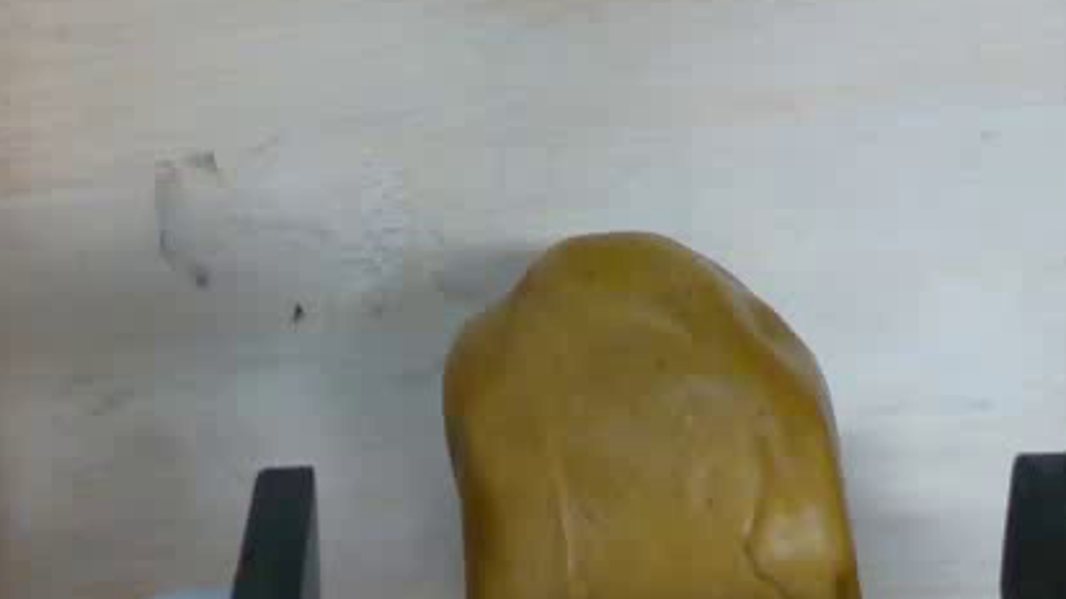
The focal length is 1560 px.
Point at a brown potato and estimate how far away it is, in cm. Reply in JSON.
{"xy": [662, 502], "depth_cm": 18.2}
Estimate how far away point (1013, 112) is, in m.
0.228
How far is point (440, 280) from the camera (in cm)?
23.6
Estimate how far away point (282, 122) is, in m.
0.243
